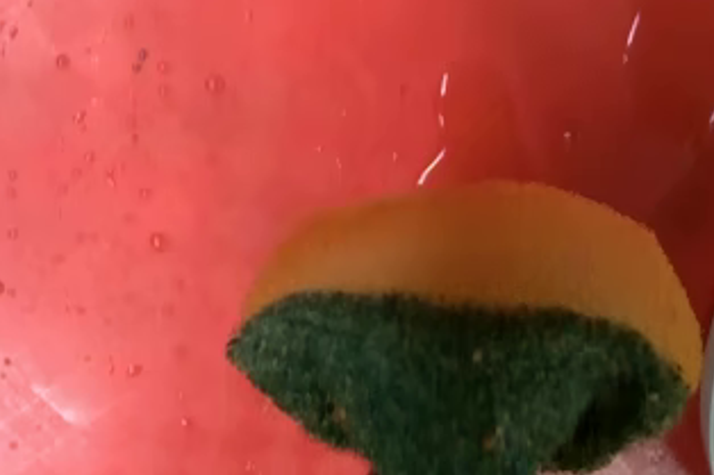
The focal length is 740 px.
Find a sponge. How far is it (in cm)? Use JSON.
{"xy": [471, 337], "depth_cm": 7.1}
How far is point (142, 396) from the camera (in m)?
0.195
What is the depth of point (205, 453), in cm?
20.4
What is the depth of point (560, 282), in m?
0.075
